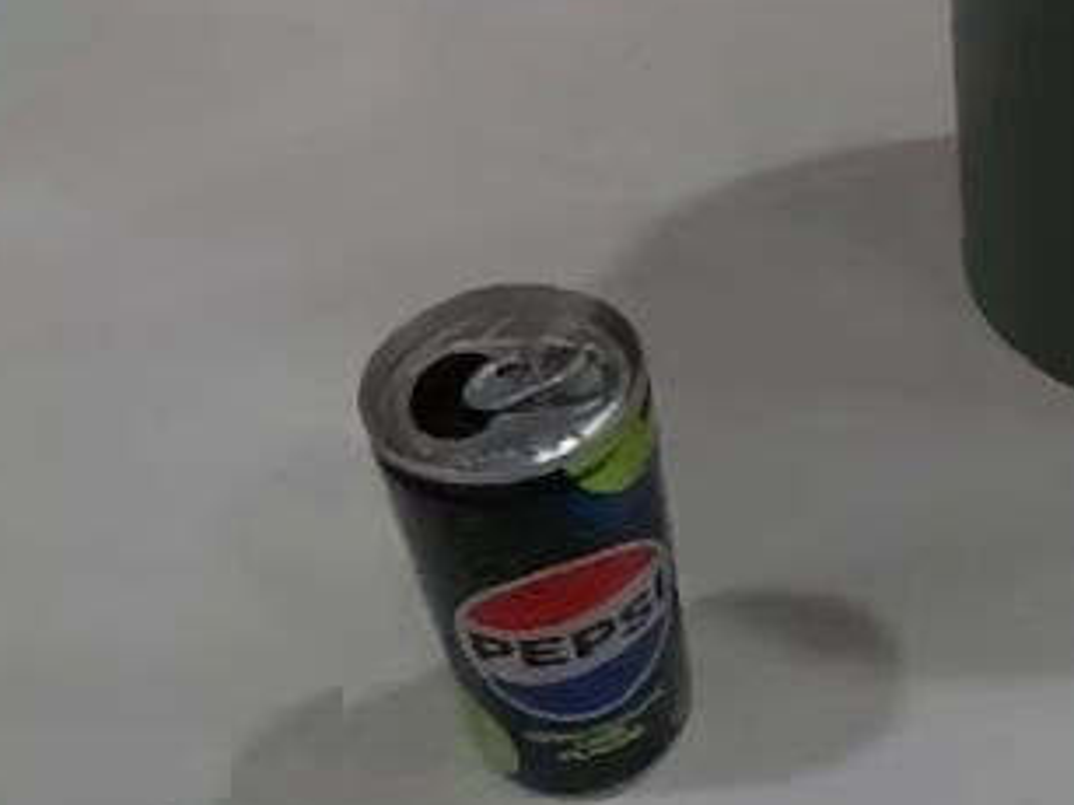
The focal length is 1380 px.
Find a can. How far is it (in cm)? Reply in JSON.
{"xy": [523, 467], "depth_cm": 23.4}
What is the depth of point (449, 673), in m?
0.330
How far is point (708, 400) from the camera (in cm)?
39.0
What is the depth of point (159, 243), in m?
0.461
